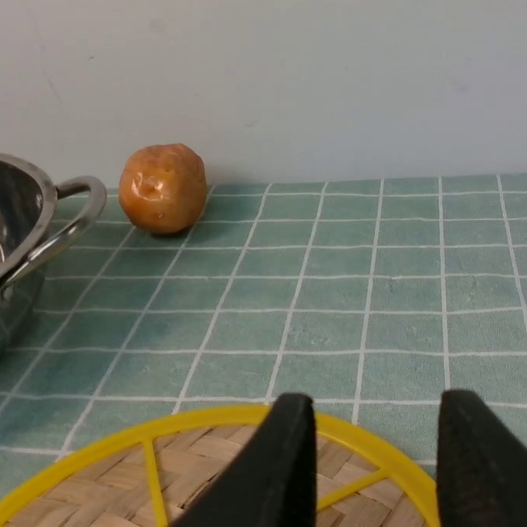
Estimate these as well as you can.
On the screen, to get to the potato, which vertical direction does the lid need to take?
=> up
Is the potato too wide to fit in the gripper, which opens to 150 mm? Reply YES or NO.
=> NO
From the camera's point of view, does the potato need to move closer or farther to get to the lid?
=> closer
